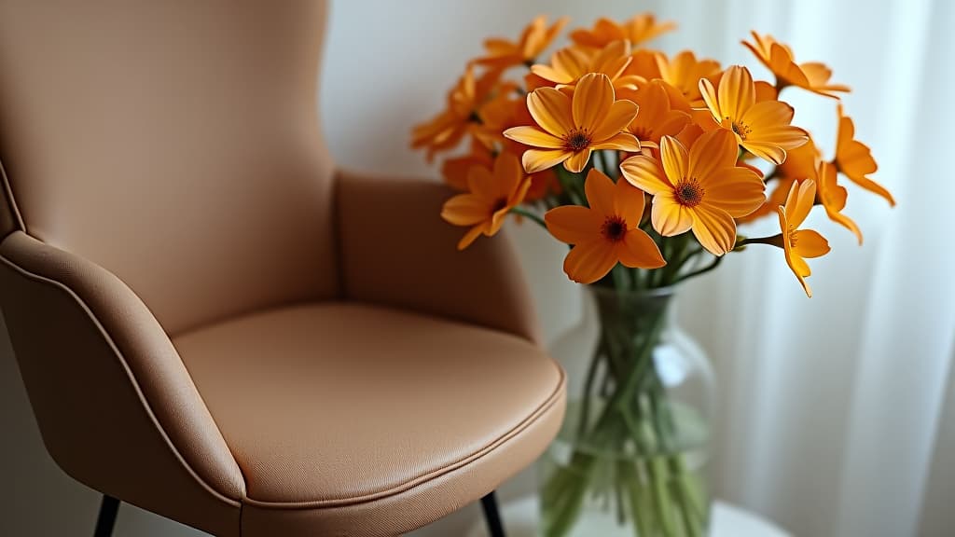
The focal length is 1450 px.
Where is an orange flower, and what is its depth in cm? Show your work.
Location: (698, 188)
Opposite edges: (629, 158), (752, 212)
Apparent size = √((752 - 629)² + (212 - 158)²) = 134 px
Actual size ≈ 13.9 cm
Depth = focal length · actual size / apparent size = 1450 · 13.9 / 134 = 150.4 cm
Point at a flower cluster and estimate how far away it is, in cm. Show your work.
Location: (641, 151)
Opposite edges: (415, 128), (889, 193)
Apparent size = √((889 - 415)² + (193 - 128)²) = 478 px
Actual size ≈ 52.1 cm
Depth = focal length · actual size / apparent size = 1450 · 52.1 / 478 = 158.0 cm
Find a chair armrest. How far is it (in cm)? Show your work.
Location: (426, 256)
Opposite edges: (336, 200), (537, 324)
Apparent size = √((537 - 336)² + (324 - 200)²) = 236 px
Actual size ≈ 31.1 cm
Depth = focal length · actual size / apparent size = 1450 · 31.1 / 236 = 191.1 cm
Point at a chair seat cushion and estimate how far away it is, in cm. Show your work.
Location: (370, 415)
Opposite edges: (210, 409), (560, 418)
Apparent size = √((560 - 210)² + (418 - 409)²) = 350 px
Actual size ≈ 38.6 cm
Depth = focal length · actual size / apparent size = 1450 · 38.6 / 350 = 159.9 cm
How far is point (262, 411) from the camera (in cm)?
158.0
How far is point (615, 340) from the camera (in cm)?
184.9
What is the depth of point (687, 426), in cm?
192.4
